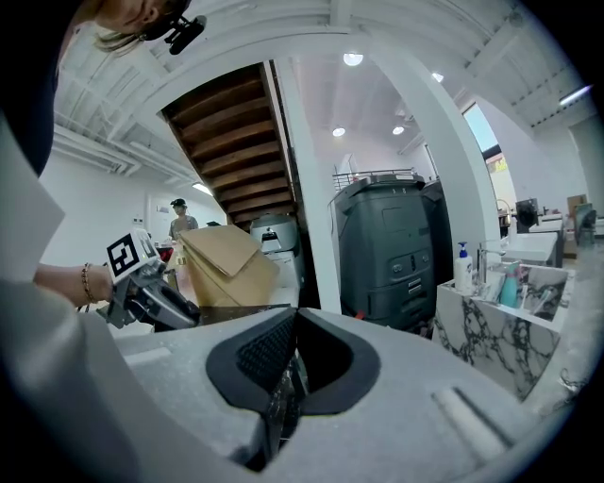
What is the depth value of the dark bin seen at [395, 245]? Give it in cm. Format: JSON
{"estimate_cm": 66.4}

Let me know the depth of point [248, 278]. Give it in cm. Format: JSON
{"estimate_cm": 59.7}

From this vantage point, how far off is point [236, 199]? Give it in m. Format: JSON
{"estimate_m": 2.154}

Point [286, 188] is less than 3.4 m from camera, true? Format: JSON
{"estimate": true}

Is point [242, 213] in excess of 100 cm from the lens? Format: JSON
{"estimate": true}

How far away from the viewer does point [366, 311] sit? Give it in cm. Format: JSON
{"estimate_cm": 68.9}

